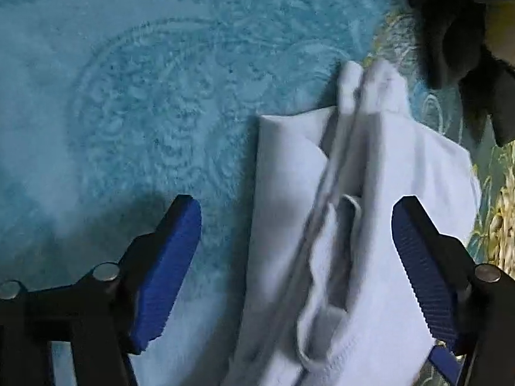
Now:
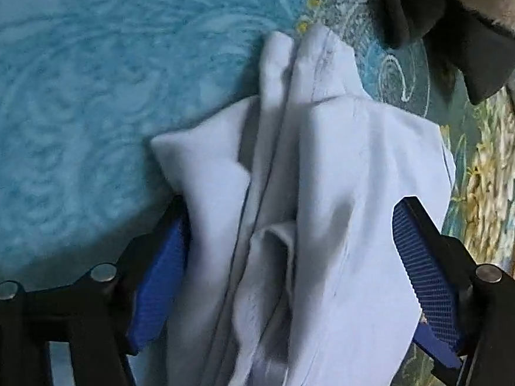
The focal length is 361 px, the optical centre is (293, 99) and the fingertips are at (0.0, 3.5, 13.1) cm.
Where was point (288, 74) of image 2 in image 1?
[358, 93]
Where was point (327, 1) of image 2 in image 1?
[386, 44]
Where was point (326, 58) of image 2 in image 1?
[386, 83]
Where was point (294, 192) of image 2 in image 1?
[361, 174]
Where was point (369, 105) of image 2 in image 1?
[415, 123]
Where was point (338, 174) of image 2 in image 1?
[393, 167]
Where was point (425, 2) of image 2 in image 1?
[462, 52]
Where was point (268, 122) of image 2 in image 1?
[344, 123]
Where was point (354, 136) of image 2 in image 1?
[404, 143]
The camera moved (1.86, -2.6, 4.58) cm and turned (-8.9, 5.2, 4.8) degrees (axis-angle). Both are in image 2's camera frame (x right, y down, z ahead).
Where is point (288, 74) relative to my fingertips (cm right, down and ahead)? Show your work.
In image 1: (358, 93)
Lens distortion: small
Corrected for the turn = (358, 93) rotated by (8.9, -5.2, -4.8) degrees = (322, 33)
Disparity in y = 33 − 74 = -41 px
Pixels from centre = 33 − 99 = -66 px
Depth = (focal length × move down − pixels from centre × move ahead) ÷ disparity = (361 × (-2.6) − (-66) × 4.58) ÷ (-41) = (-938.6 − (-302.28)) ÷ (-41) = -636.32 ÷ (-41) = 15.5 cm
Right of the camera = (x − centre x) × depth ÷ focal length = (288 − 293) × 15.5 ÷ 361 = -0.2 cm
Down from the camera = (y − centre y) × depth ÷ focal length = (74 − 99) × 15.5 ÷ 361 = -1.1 cm
From the fingertips = (right, down, depth) − fingertips = (-0.2, -1.1, 15.5) − (0.0, 3.5, 13.1) = (-0.2, -4.6, 2.4) cm
Would closing now pinch that exact spot? no
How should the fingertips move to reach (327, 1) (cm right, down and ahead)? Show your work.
In image 1: (386, 44)
Lens distortion: small
Corrected for the turn = (386, 44) rotated by (8.9, -5.2, -4.8) degrees = (347, -20)
Disparity in y = -20 − 1 = -21 px
Pixels from centre = -20 − 99 = -119 px
Depth = (focal length × move down − pixels from centre × move ahead) ÷ disparity = (361 × (-2.6) − (-119) × 4.58) ÷ (-21) = (-938.6 − (-545.02)) ÷ (-21) = -393.58 ÷ (-21) = 18.7 cm
Right of the camera = (x − centre x) × depth ÷ focal length = (327 − 293) × 18.7 ÷ 361 = 1.8 cm
Down from the camera = (y − centre y) × depth ÷ focal length = (1 − 99) × 18.7 ÷ 361 = -5.1 cm
From the fingertips = (right, down, depth) − fingertips = (1.8, -5.1, 18.7) − (0.0, 3.5, 13.1) = (1.8, -8.6, 5.6) cm
Would closing now pinch that exact spot? no
